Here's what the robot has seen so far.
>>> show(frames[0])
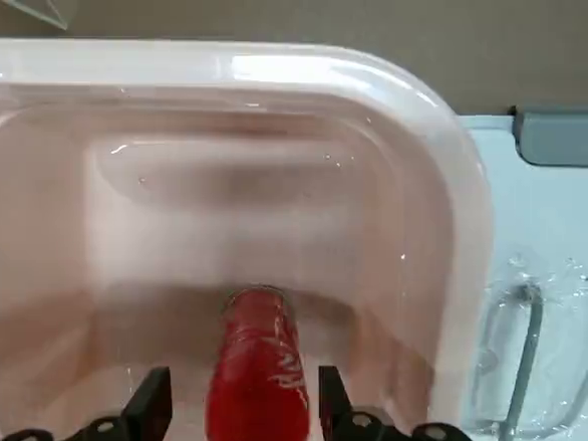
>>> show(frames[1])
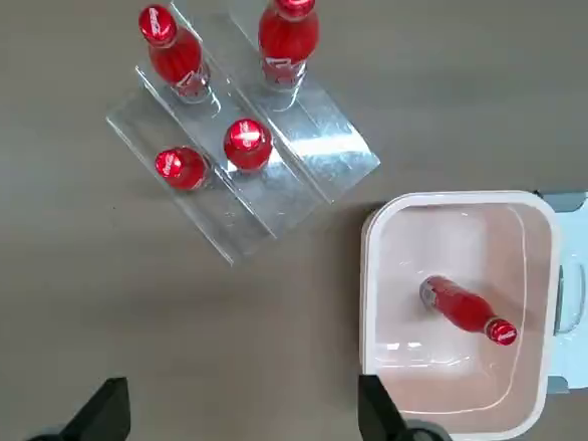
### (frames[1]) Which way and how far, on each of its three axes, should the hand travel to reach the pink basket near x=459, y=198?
For the jaws to reach the pink basket near x=459, y=198, they need to travel 23.6 cm right, 7.1 cm up and 32.0 cm forward.

